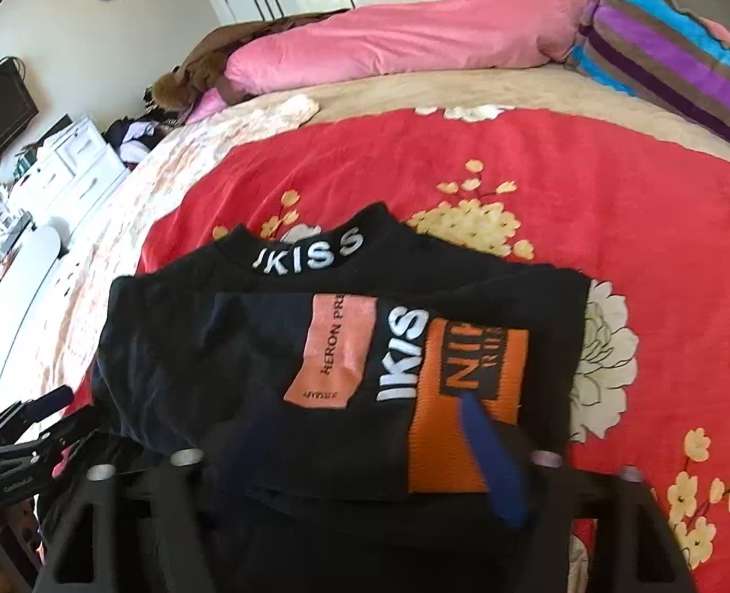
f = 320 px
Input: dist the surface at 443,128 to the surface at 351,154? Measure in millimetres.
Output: Just about 107 mm.
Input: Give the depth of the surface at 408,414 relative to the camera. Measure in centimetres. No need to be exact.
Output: Its depth is about 14 cm.
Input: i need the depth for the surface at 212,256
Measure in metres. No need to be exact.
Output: It's about 0.26 m away.
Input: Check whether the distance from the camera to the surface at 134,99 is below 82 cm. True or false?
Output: False.
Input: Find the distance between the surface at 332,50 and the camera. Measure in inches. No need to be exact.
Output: It's roughly 21 in from the lens.
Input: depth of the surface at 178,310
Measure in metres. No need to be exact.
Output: 0.22 m.
